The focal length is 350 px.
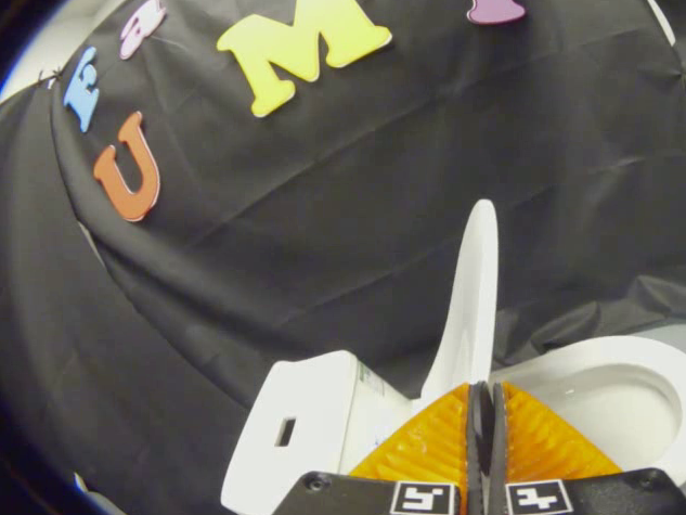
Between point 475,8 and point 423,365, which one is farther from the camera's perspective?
point 423,365

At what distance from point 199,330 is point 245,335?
194 millimetres

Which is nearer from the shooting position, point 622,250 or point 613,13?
point 613,13

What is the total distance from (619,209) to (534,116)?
40.5cm

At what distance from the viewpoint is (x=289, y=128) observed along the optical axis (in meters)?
0.840

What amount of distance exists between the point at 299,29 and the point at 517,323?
1.223 meters

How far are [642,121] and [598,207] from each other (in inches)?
12.74

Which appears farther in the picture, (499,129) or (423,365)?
(423,365)

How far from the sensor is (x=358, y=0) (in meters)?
0.623

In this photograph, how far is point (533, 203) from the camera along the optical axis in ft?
2.766

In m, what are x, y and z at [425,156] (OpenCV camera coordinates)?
(0.194, -0.291, 0.830)

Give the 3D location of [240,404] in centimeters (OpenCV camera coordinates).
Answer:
(-49.3, 66.3, 128.1)

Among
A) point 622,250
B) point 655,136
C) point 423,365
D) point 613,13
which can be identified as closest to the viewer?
point 613,13

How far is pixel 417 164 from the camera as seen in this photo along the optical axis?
2.768 feet

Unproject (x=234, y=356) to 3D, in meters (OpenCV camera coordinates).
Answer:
(-0.454, 0.414, 1.257)

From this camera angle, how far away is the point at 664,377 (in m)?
0.323

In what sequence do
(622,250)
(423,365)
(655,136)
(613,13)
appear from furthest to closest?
1. (423,365)
2. (622,250)
3. (655,136)
4. (613,13)

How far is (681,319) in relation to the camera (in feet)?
2.324

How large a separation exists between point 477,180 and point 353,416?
713mm

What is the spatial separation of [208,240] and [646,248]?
1.357m

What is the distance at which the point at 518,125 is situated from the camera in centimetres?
74.2

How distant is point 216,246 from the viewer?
3.496 ft

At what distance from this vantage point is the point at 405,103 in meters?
0.764
